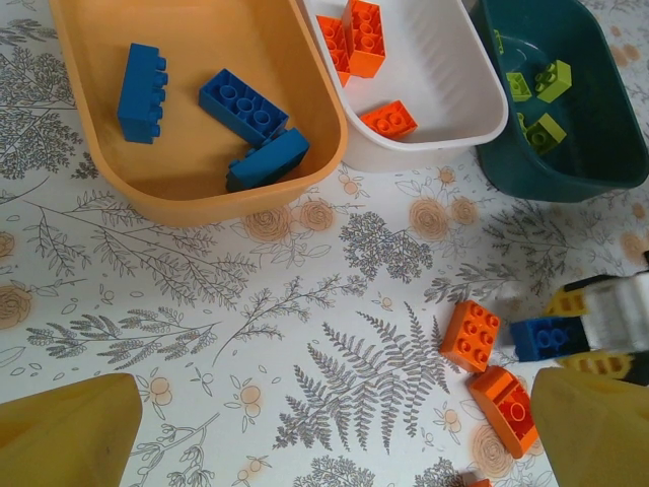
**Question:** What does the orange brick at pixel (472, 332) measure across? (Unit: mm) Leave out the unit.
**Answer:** 36

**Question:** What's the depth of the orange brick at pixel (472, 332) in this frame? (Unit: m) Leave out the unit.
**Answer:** 0.312

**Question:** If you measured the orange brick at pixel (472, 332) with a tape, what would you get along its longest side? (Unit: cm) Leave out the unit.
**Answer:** 5.0

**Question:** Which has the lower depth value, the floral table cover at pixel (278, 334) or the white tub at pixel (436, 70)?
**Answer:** floral table cover

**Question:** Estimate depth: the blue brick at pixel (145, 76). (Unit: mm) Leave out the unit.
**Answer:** 278

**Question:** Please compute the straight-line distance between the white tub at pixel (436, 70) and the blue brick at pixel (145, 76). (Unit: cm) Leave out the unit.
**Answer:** 27.9

